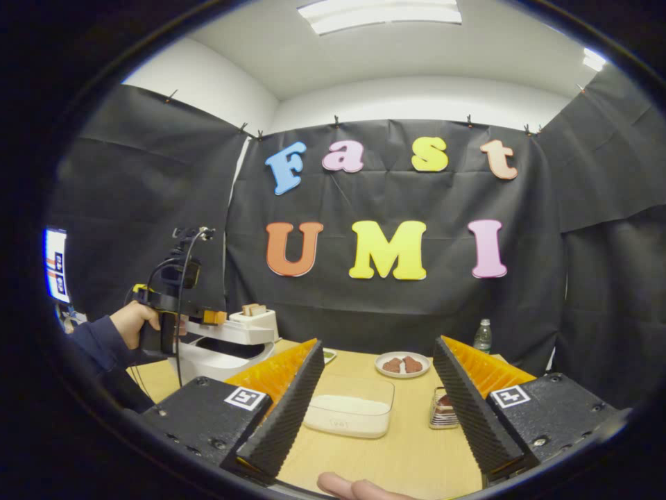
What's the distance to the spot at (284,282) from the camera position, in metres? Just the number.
1.084
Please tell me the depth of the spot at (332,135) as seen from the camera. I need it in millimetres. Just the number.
1141
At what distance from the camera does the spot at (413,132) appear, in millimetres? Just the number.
1006
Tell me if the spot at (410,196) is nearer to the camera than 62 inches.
yep
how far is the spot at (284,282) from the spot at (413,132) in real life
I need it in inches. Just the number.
44.2
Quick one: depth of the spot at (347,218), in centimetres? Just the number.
106.7
